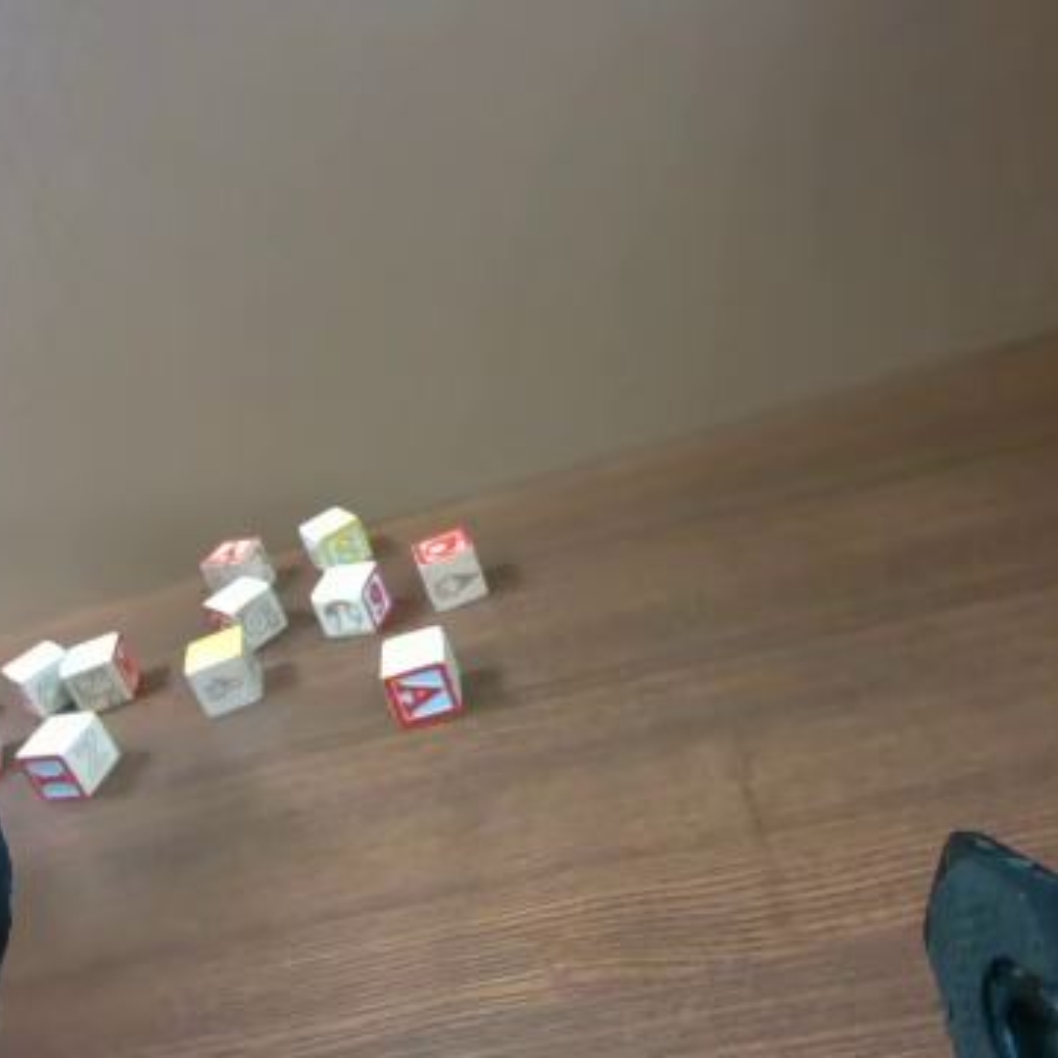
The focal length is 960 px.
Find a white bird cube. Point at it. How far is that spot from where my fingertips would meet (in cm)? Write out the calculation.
Where the fingertips would meet: at (468, 876), depth ≈ 9.5 cm
White bird cube: at (72, 753), depth ≈ 45.1 cm
Forward = object depth - fingertip depth = 45.1 - 9.5 = 35.6 cm
Right of the fingertips ≈ -18.9 cm
Down from the fingertips ≈ 7.3 cm
Straight-line distance = sqrt(forward^2 + right^2 + down^2) = sqrt(35.6^2 + (-18.9)^2 + 7.3^2) = 41.0 cm
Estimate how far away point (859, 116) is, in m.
0.540
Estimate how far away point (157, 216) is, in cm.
55.6
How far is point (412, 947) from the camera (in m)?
0.321
